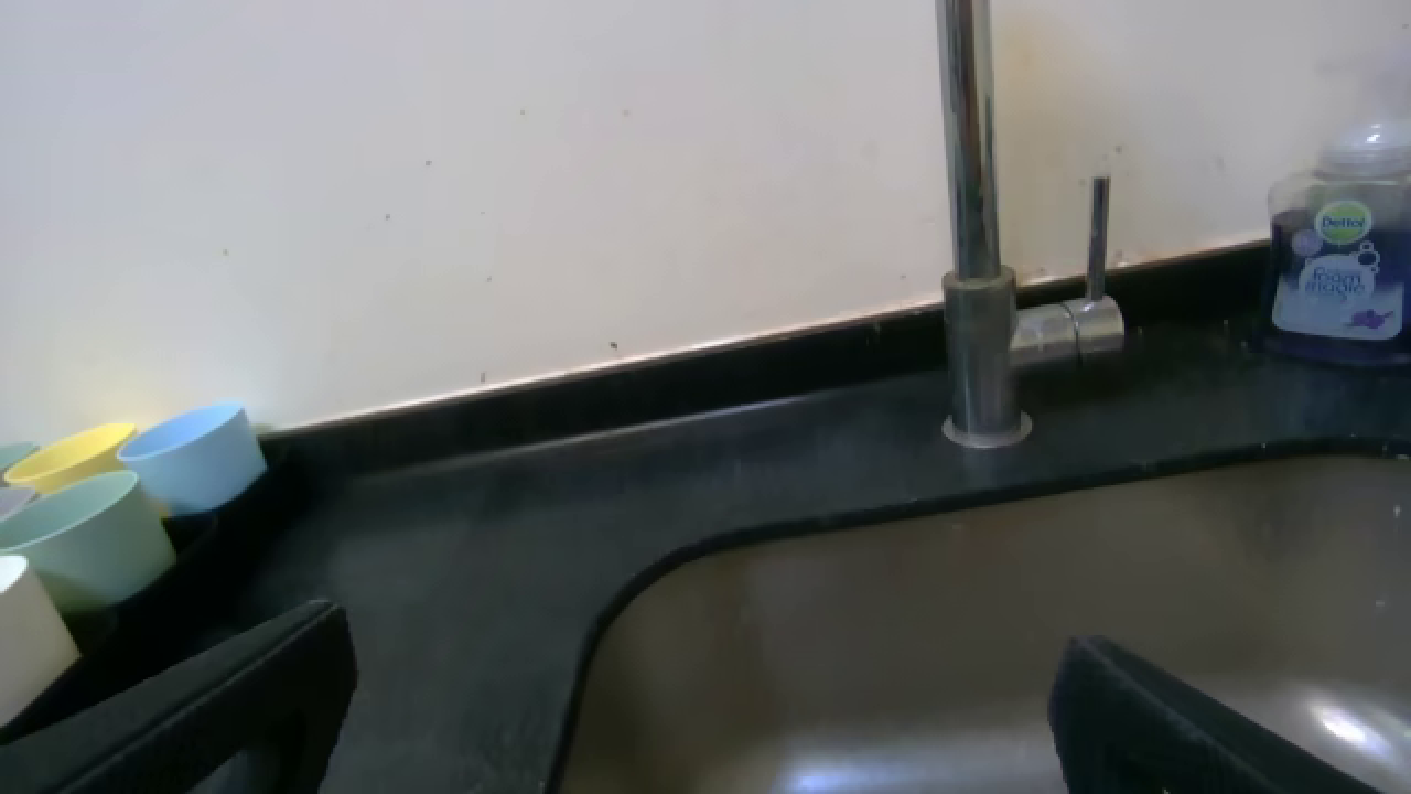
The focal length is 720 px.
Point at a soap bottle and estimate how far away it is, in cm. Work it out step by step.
Location: (1339, 206)
Edges: (1336, 137), (1336, 362)
Span in the image = 362 - 137 = 225 px
Actual span ≈ 11.9 cm
Depth = focal length × actual span / span in the image = 720 × 11.9 / 225 = 38.1 cm
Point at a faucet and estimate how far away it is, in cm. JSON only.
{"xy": [1006, 340], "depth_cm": 37.3}
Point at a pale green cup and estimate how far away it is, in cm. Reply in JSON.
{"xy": [91, 537], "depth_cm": 38.7}
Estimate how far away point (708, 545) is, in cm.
38.3
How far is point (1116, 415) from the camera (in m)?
0.398
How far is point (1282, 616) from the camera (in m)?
0.379
